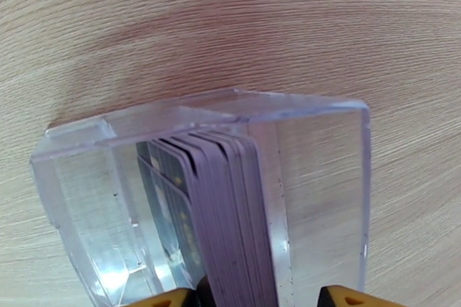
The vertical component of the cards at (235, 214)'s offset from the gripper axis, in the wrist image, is 0.038 m up.
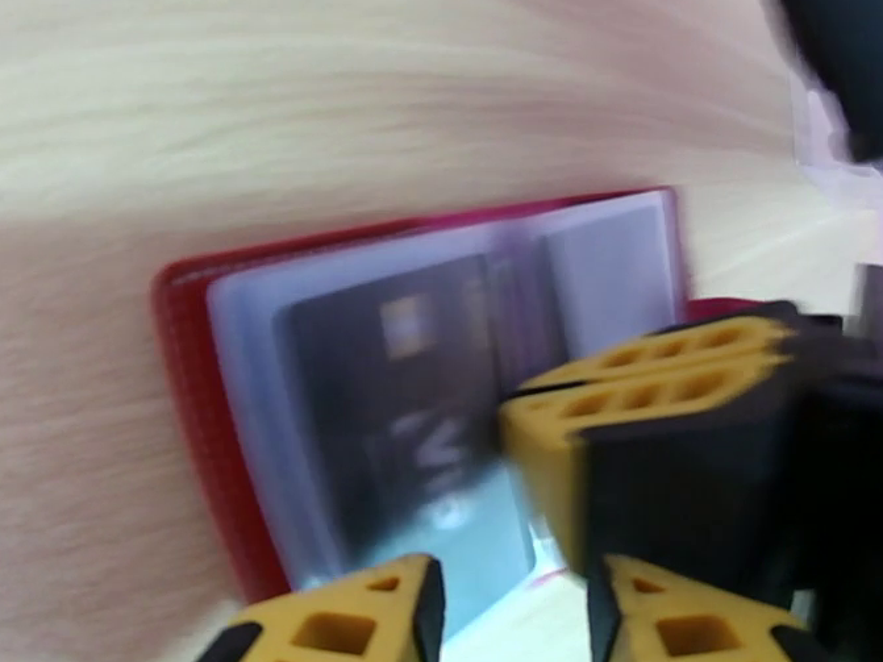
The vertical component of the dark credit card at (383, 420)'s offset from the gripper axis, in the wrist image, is 0.017 m up.
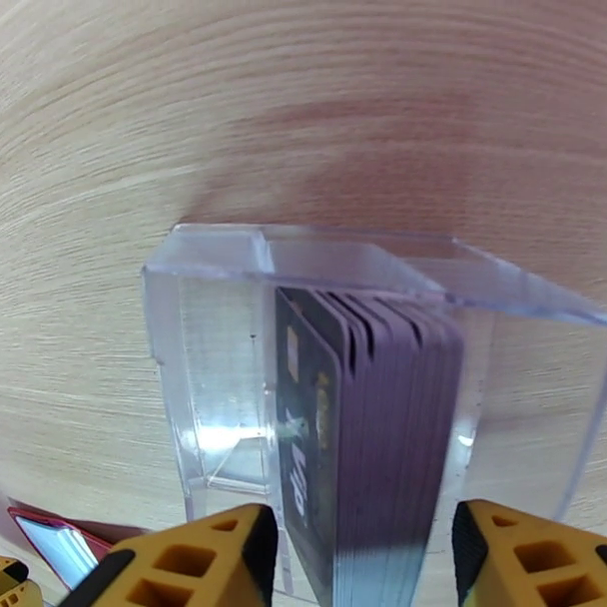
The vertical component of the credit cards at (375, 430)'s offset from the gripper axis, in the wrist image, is 0.032 m up.
